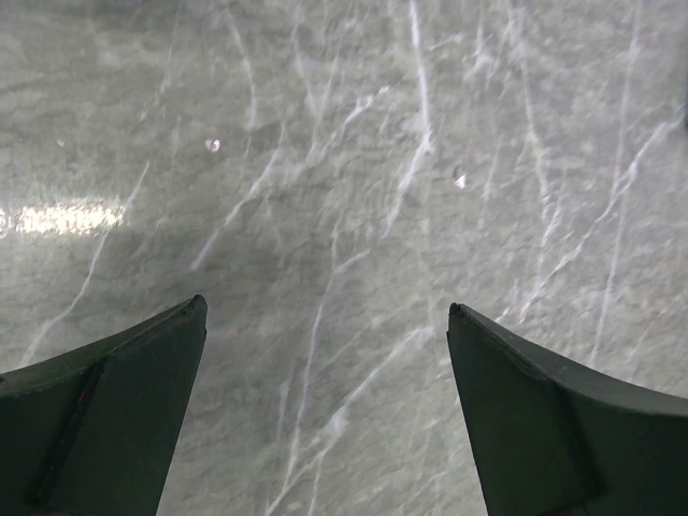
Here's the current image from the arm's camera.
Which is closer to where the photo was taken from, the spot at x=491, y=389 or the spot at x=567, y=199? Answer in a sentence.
The closer one is the spot at x=491, y=389.

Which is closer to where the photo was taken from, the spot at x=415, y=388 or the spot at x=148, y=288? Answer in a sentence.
The closer one is the spot at x=148, y=288.

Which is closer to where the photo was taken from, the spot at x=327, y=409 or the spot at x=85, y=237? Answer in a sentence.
The closer one is the spot at x=85, y=237.

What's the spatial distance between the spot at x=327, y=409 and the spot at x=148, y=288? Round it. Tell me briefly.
Straight line: 13 centimetres.

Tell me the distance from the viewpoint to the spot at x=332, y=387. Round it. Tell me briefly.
Maybe 26 centimetres.

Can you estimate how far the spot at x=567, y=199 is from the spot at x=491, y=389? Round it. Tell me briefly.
Around 32 centimetres, point to point.

